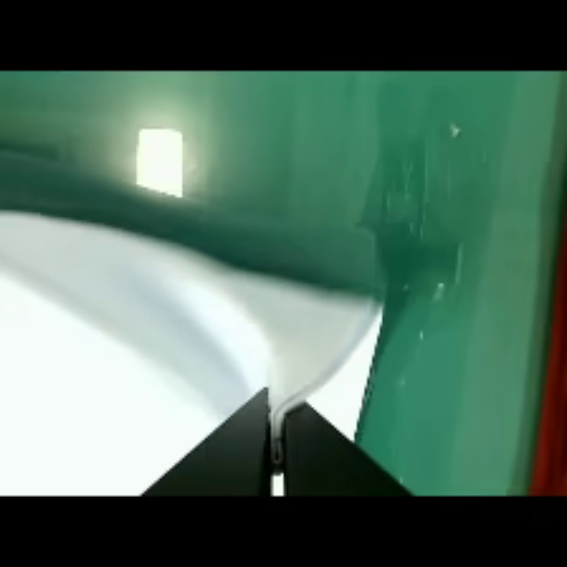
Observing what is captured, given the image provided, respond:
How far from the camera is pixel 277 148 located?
28.1 cm

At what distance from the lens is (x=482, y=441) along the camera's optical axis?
0.326 meters

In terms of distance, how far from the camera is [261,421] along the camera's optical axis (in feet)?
0.464

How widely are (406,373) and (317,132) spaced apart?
0.455ft

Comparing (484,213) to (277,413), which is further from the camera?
(484,213)

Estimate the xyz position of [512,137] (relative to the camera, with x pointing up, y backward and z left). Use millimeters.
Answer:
(87, -285, -130)

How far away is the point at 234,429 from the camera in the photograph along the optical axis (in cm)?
13.6

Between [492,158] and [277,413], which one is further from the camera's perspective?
[492,158]

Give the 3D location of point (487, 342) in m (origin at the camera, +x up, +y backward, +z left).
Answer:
(-0.015, -0.312, -0.130)

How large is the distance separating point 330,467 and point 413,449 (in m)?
0.237

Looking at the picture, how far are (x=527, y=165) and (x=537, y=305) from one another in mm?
71

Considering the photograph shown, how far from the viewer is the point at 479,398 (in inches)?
12.62

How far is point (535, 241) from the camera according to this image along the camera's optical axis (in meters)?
0.294

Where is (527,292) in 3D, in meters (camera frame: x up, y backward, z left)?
(0.012, -0.301, -0.146)

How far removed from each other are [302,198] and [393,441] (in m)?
0.150

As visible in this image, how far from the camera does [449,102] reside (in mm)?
282

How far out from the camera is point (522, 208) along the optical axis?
29.1 centimetres

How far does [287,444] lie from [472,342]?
0.695 ft

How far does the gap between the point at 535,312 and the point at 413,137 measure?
111mm

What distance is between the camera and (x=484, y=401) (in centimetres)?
32.0
